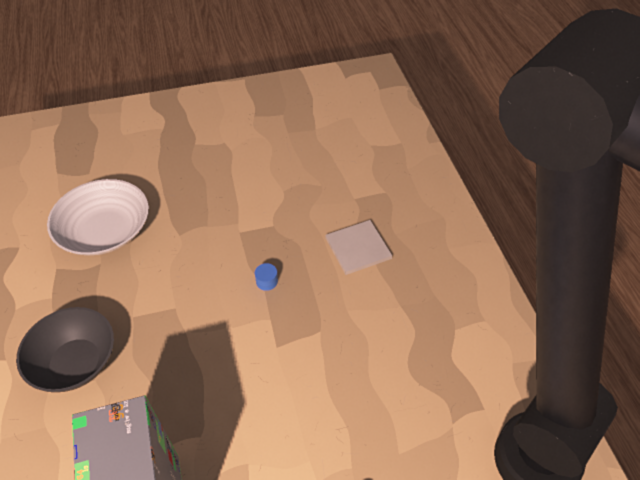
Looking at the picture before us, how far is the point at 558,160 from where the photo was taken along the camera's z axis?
36.6 cm

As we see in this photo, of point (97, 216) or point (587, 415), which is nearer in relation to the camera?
point (587, 415)

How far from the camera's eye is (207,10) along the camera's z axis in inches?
97.09

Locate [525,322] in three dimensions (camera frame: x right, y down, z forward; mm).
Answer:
(263, 106, 792)

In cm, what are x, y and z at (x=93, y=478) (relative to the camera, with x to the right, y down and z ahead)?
(-19.0, 20.0, 51.7)

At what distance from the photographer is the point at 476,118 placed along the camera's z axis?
6.709 ft

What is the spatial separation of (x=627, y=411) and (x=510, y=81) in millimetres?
1304

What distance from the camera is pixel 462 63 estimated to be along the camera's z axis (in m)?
2.232

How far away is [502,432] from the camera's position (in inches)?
26.38

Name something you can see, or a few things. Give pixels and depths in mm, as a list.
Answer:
- cylinder (266, 277): 814 mm

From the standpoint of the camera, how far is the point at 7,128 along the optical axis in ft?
3.395

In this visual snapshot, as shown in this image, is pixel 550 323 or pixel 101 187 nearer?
pixel 550 323

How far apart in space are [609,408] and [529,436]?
0.258 ft

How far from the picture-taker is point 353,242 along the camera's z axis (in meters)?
0.867

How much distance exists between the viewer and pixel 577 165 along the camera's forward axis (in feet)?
1.178

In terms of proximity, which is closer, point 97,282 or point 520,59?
point 97,282

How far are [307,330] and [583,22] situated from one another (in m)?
0.518

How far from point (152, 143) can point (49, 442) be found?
49.6 centimetres
